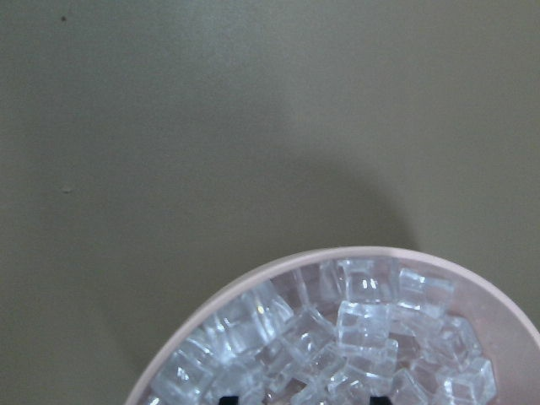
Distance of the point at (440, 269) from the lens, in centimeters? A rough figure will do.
20 centimeters or so.
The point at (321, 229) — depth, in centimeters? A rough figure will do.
About 25 centimeters from the camera.
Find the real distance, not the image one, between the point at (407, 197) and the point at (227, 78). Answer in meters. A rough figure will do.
Somewhere around 0.14 meters.
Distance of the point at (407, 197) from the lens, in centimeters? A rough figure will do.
The depth is 26 centimeters.
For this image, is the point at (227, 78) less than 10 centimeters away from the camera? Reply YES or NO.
NO.
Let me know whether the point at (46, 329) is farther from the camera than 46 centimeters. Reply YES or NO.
NO.
